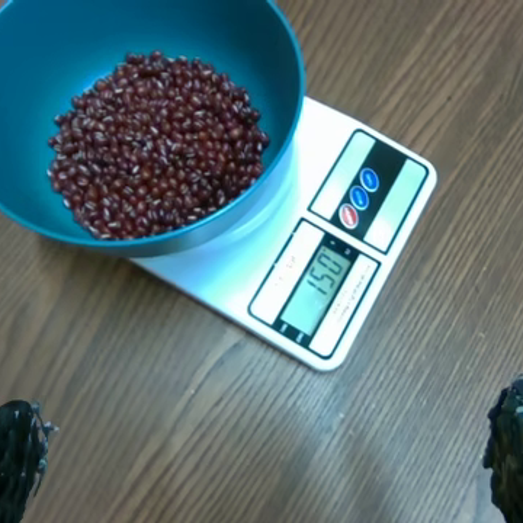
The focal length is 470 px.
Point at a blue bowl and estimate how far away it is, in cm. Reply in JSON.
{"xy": [51, 44], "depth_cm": 26.3}
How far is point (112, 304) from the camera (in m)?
0.295
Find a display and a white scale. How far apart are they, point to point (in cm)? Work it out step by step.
Display: at (318, 285), depth ≈ 27.7 cm
White scale: at (289, 273), depth ≈ 27.7 cm
Gap in the image plane ≈ 1.8 cm
Depth gap = 27.7 - 27.7 = 0.0 cm
Total distance = sqrt(gap in the image plane^2 + depth gap^2) = sqrt(1.8^2 + 0.0^2) = 1.8 cm
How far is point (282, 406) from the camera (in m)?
0.273
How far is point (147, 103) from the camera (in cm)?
27.2
